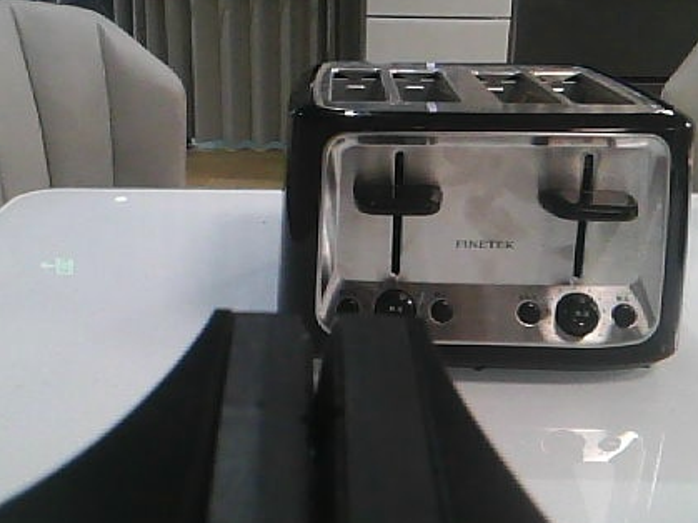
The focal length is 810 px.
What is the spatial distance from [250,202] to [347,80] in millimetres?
277

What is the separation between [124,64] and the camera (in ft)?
5.209

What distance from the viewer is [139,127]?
63.39 inches

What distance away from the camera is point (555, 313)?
1.730ft

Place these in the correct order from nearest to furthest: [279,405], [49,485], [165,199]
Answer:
1. [49,485]
2. [279,405]
3. [165,199]

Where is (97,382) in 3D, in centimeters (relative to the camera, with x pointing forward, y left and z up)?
(52.6, 16.0, -7.6)

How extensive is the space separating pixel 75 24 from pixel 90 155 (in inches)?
10.41

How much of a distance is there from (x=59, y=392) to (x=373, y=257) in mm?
213

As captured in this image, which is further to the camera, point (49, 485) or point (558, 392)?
point (558, 392)

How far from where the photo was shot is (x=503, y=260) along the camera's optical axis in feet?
1.714

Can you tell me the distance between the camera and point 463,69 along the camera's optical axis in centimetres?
66.2

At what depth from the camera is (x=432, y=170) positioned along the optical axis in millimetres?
502

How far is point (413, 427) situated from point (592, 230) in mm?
449

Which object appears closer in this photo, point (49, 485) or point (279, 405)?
point (49, 485)

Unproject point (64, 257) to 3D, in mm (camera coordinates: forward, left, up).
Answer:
(727, 255, 4)

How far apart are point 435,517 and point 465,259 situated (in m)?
0.451

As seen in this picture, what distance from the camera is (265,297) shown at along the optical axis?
65.7 centimetres

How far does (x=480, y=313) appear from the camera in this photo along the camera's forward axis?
52.7 cm

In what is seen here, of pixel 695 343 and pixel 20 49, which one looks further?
pixel 20 49

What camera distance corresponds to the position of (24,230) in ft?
2.586

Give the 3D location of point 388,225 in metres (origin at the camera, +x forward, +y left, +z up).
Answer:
(0.513, -0.025, 0.023)

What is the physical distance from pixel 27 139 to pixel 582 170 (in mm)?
1196

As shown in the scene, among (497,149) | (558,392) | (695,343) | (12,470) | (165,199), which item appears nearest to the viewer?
(12,470)
